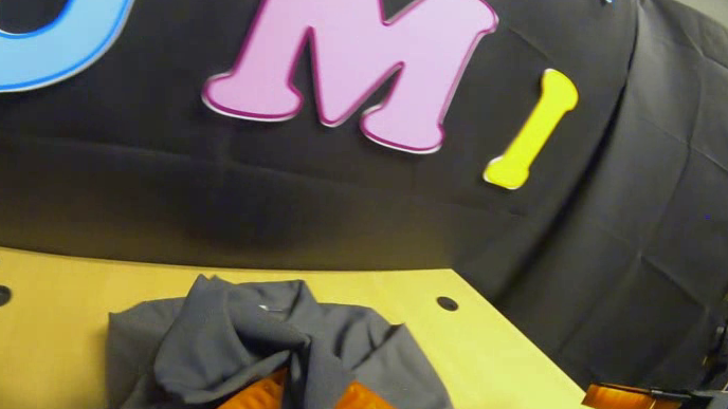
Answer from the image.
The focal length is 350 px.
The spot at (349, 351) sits 458 millimeters from the camera.
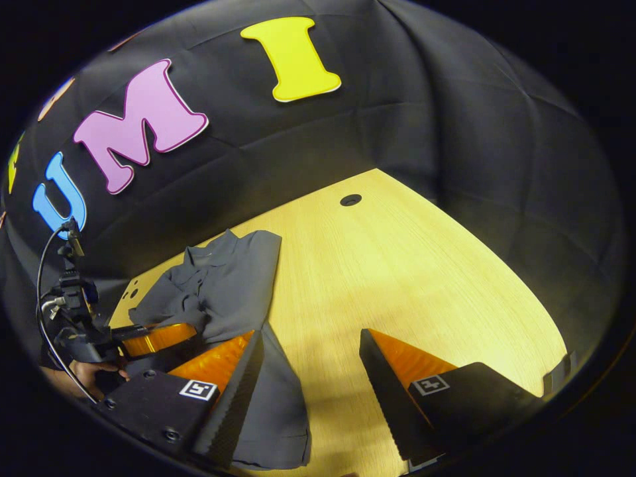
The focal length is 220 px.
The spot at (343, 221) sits 415 millimeters from the camera.
